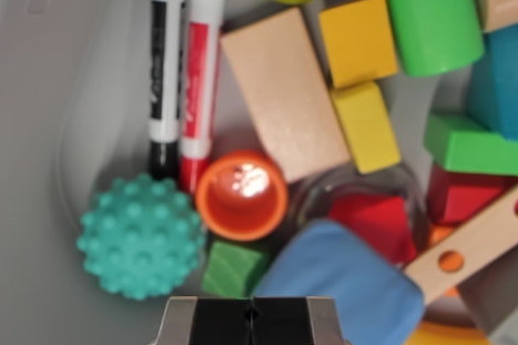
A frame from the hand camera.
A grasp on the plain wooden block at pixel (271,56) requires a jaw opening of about 0.044 metres.
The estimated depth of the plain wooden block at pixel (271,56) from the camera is 0.301 metres.
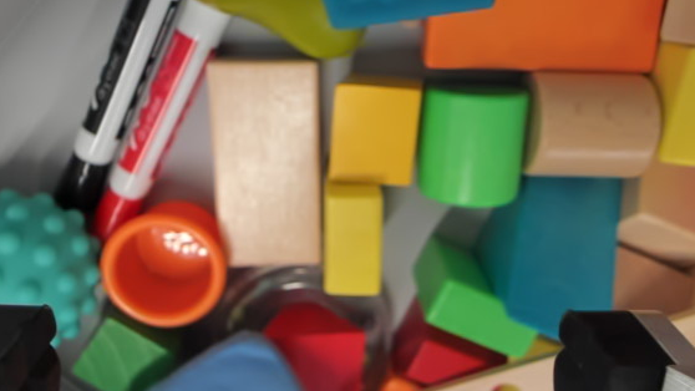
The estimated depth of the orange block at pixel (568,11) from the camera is 0.247 metres.
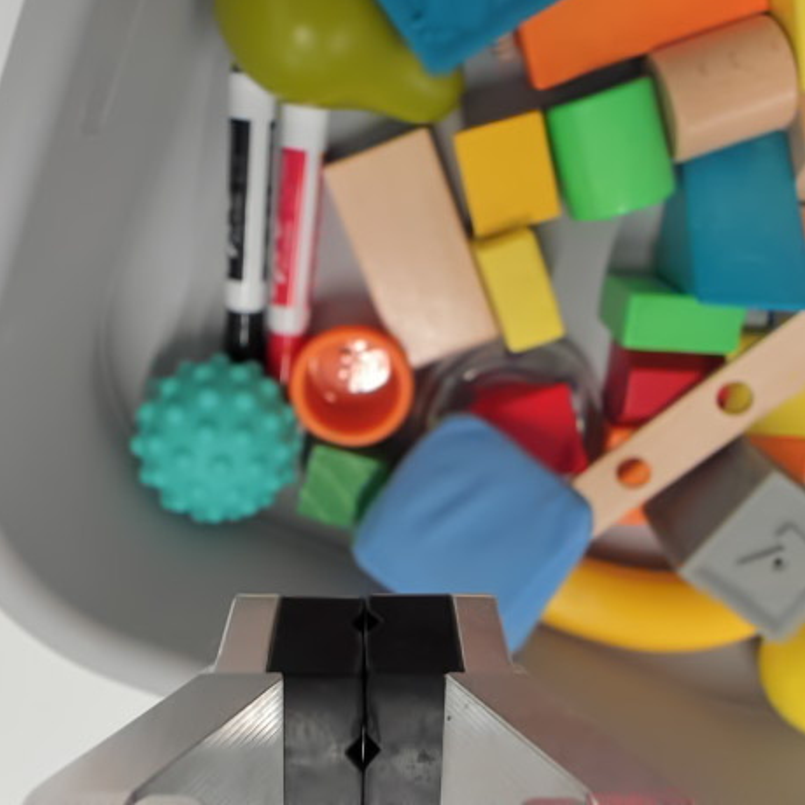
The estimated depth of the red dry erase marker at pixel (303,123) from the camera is 0.350 metres.
